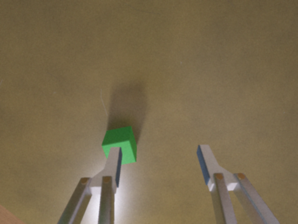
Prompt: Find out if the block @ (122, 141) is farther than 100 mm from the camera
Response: yep

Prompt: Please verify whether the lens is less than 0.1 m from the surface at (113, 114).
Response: nope

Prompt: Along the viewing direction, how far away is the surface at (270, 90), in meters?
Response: 0.218

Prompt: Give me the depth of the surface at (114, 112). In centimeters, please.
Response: 22.3

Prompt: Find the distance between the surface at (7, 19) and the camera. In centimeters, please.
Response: 17.4

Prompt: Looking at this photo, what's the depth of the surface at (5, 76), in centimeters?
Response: 19.8

